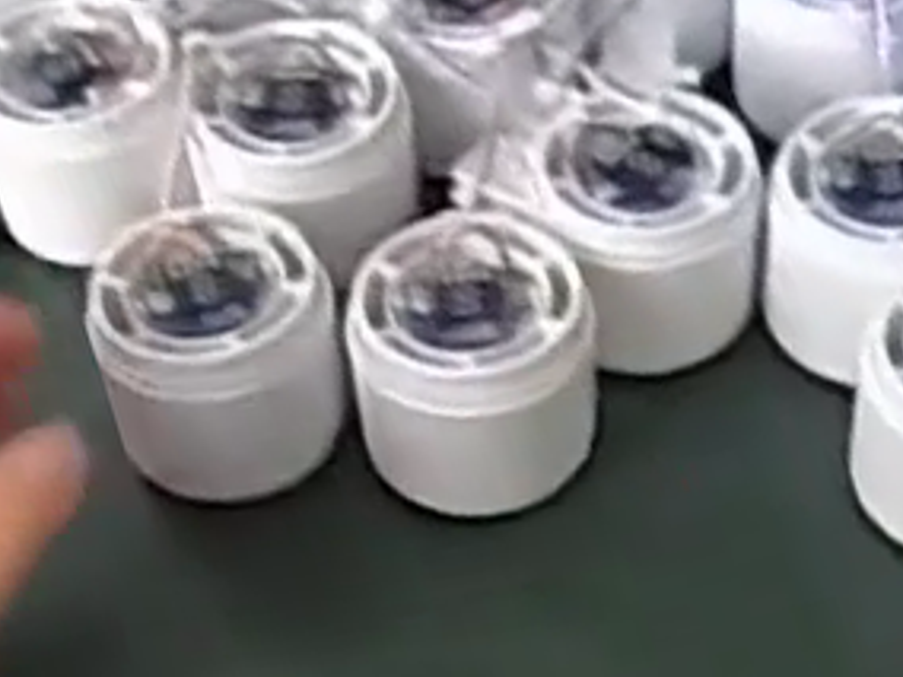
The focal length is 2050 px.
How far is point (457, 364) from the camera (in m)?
0.479
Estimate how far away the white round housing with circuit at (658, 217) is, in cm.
52.7
